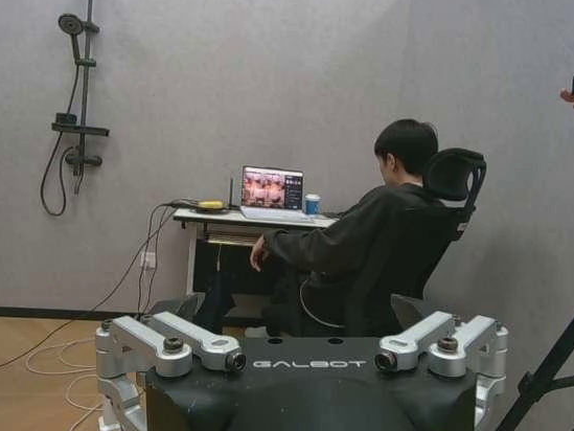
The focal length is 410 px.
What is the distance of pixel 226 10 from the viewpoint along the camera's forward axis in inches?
89.83

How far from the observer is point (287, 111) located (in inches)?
94.88

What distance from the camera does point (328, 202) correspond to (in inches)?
99.34

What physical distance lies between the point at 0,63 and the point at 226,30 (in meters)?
1.23

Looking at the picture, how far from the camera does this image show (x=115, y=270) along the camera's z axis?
2367 mm

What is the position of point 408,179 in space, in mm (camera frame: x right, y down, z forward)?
(405, -121, 1379)

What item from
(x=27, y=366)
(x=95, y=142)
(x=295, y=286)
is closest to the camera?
(x=295, y=286)

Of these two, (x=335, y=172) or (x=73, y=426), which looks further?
(x=335, y=172)

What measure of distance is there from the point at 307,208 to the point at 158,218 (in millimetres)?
868

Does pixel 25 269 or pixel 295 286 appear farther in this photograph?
pixel 25 269

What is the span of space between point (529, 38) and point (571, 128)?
0.41m

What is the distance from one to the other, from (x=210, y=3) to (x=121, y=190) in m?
1.17

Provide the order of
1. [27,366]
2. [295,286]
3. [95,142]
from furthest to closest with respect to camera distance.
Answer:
[95,142], [27,366], [295,286]

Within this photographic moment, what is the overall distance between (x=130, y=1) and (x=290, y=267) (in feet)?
5.86

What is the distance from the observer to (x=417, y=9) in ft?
7.66

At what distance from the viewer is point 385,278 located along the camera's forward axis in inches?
51.42

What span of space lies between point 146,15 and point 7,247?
4.971 feet

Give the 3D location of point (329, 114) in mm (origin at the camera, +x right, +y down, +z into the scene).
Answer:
(257, -606, 2455)

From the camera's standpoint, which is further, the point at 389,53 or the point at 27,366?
the point at 389,53

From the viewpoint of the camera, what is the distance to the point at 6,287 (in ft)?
7.48

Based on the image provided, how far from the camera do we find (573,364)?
3.850ft

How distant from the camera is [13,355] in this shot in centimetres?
191.8

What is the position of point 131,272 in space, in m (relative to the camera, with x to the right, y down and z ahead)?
(-0.912, 0.334, 2.381)
